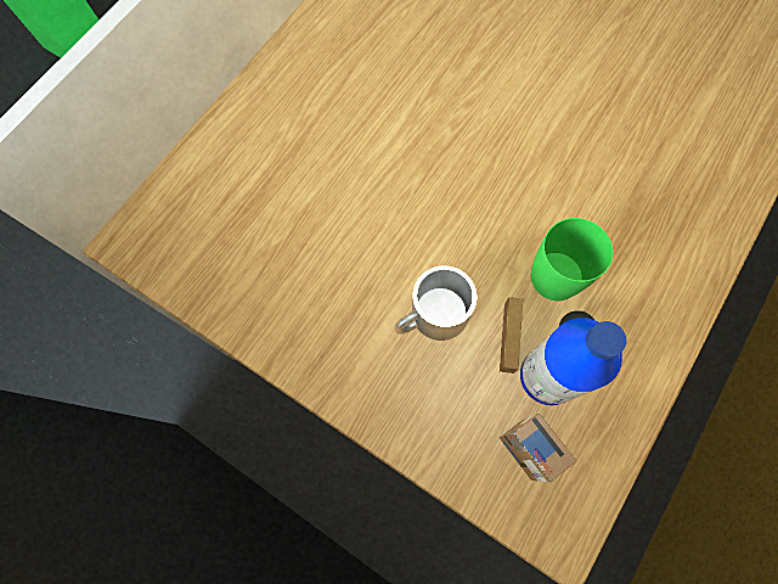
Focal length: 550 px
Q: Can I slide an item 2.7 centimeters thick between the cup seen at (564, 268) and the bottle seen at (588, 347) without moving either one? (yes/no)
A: Yes
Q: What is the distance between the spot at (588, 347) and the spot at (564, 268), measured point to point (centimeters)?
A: 23.2 centimeters
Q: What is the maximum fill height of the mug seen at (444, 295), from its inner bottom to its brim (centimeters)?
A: 6.5 centimeters
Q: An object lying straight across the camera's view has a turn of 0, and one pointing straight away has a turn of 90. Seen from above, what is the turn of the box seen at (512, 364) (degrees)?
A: 82 degrees
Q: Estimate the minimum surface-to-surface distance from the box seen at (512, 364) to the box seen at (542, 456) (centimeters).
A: 5.4 centimeters
